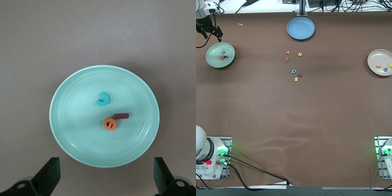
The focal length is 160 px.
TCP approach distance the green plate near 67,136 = 13.5 centimetres
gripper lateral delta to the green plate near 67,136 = 8.5 centimetres left
